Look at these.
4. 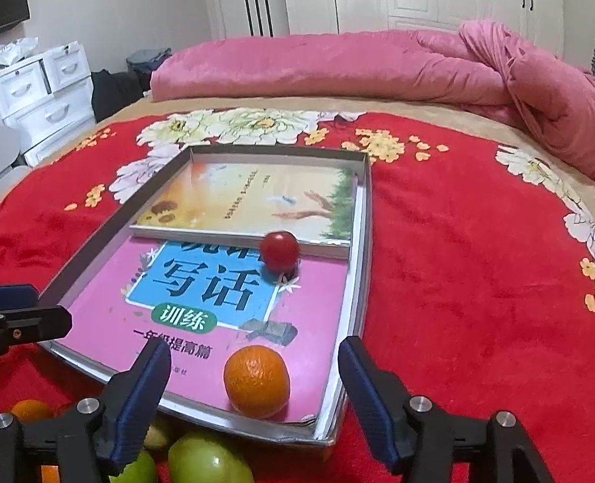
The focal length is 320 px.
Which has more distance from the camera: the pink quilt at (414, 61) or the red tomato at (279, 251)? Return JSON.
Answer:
{"answer": "pink quilt"}
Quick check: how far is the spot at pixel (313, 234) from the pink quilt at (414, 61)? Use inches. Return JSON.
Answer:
{"answer_in": 23.4}
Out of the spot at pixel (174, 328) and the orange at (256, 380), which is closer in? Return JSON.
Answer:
{"answer": "orange at (256, 380)"}
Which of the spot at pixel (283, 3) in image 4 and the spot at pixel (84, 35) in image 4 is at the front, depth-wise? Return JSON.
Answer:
{"answer": "spot at pixel (84, 35) in image 4"}
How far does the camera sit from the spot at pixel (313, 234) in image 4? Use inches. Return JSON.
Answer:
{"answer_in": 9.9}
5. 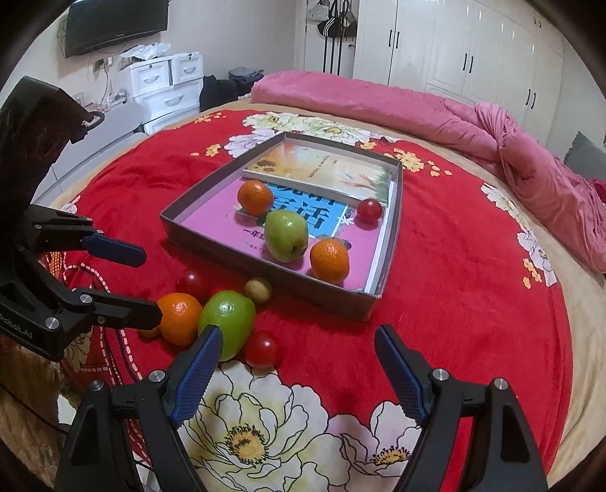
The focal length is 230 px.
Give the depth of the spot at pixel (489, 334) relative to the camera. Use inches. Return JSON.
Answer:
{"answer_in": 6.4}
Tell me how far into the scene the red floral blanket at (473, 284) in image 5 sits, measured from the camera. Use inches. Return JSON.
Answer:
{"answer_in": 8.1}
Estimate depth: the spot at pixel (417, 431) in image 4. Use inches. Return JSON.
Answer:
{"answer_in": 2.5}
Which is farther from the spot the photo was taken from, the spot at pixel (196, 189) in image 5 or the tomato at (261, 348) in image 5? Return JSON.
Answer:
{"answer": "spot at pixel (196, 189) in image 5"}
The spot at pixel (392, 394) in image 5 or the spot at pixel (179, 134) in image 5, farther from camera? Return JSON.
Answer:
{"answer": "spot at pixel (179, 134) in image 5"}
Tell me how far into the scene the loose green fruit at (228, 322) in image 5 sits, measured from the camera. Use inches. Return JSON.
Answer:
{"answer_in": 5.8}
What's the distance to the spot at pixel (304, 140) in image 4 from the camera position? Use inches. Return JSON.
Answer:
{"answer_in": 16.4}
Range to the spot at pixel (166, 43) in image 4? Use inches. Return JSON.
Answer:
{"answer_in": 85.2}
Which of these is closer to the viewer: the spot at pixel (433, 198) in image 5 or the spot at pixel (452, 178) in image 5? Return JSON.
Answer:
{"answer": "spot at pixel (433, 198) in image 5"}
